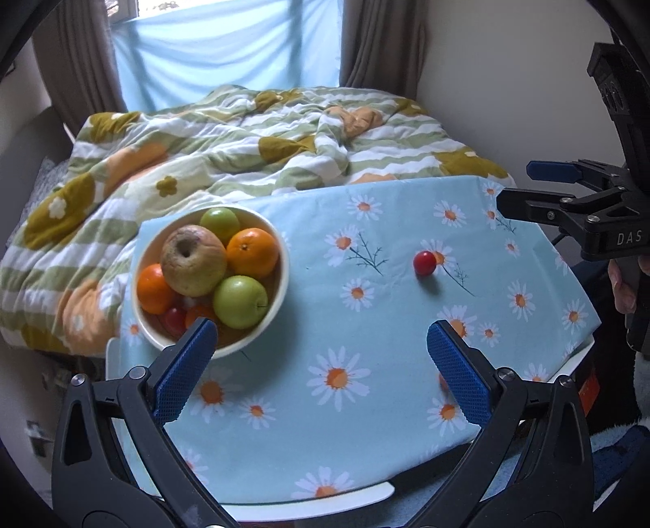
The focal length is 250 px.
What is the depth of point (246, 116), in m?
0.918
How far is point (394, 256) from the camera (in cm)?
31.8
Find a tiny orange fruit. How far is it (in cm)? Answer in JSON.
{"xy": [157, 297], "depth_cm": 22.0}
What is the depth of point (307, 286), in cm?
28.9
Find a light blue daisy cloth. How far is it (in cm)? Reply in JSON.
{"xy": [337, 400], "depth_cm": 21.6}
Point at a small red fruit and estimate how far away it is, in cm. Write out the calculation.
Position in the image: (425, 262)
Opposite edges: (425, 250), (425, 275)
Span in the image = 275 - 250 = 25 px
Physical span ~ 3.0 cm
Distance from the camera = focal length * physical span / span in the image = 250 * 3.0 / 25 = 30.0 cm
